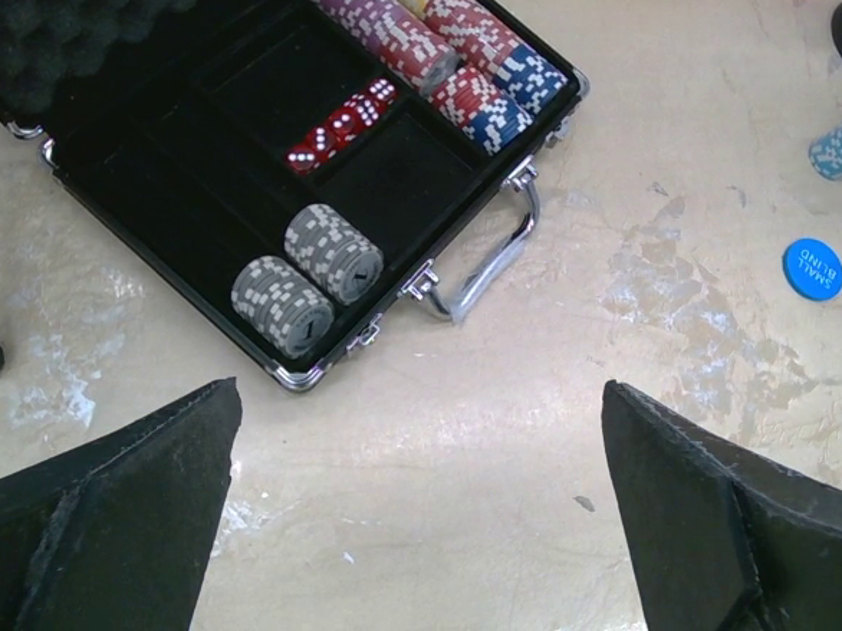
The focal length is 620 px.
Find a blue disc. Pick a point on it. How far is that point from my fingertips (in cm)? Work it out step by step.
Where the fingertips would meet: pixel (420, 393), depth ≈ 14.8 cm
Blue disc: pixel (813, 272), depth ≈ 46.9 cm
Forward = object depth - fingertip depth = 46.9 - 14.8 = 32.1 cm
Right of the fingertips ≈ 28.4 cm
Down from the fingertips ≈ -3.9 cm
Total distance = √(forward² + right² + down²) = √(32.1² + 28.4² + (-3.9)²) = 43.0 cm
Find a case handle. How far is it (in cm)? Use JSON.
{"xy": [450, 308], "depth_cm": 39.1}
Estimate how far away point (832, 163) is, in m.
0.50
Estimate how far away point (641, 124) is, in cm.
48.4
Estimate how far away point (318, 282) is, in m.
0.36
